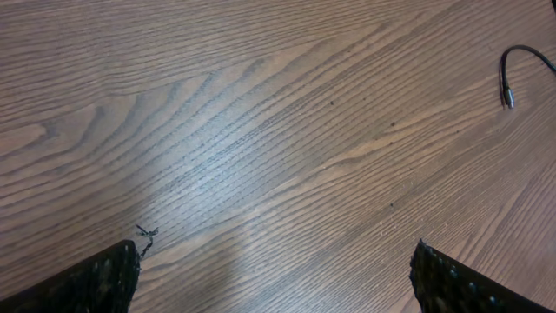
The estimated depth of point x=399, y=186 from the camera is 12.4 inches.
Point x=238, y=130 and point x=281, y=152 are 1.8 inches apart.
Point x=169, y=183 appears at a camera distance of 8.9 inches.
From the look of it, point x=295, y=36 is 11.6 inches from the camera.
The nearer to the camera, of point x=155, y=215 and point x=281, y=152, is point x=155, y=215.
